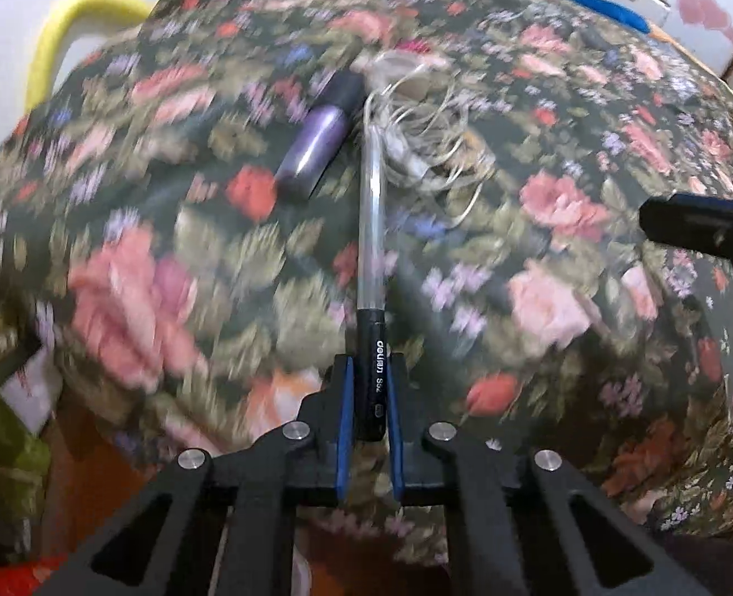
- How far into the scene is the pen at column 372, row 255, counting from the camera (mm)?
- 132 millimeters.
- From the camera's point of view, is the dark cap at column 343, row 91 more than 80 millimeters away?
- Yes.
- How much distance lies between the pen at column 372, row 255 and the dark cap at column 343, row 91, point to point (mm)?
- 96 millimeters.
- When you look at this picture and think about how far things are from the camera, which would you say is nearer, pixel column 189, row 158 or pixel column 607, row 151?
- Pixel column 189, row 158.
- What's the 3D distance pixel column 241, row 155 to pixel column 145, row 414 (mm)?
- 123 millimeters.
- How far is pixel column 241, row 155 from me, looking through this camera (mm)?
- 143 millimeters.
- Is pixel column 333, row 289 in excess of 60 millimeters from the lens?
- Yes.
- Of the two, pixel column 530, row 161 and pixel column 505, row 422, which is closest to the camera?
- Pixel column 505, row 422.
